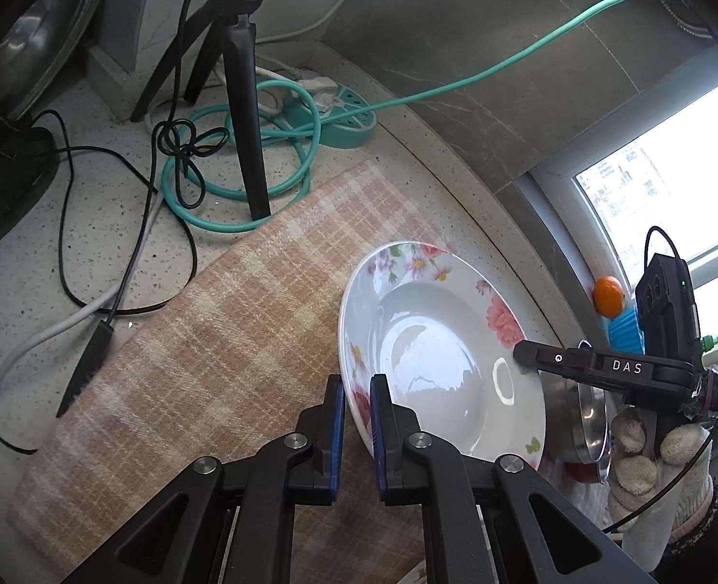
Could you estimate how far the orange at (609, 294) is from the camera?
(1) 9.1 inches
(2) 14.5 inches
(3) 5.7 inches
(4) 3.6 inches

(2)

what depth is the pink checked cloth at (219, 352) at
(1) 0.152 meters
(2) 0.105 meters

(1)

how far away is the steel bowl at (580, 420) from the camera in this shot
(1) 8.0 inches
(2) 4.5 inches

(1)

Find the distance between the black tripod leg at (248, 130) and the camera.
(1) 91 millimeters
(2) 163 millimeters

(2)

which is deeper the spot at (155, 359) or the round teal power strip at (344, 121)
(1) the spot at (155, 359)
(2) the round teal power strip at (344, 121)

(2)

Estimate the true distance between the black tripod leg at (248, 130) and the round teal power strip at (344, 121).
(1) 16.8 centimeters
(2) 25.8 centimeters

(1)

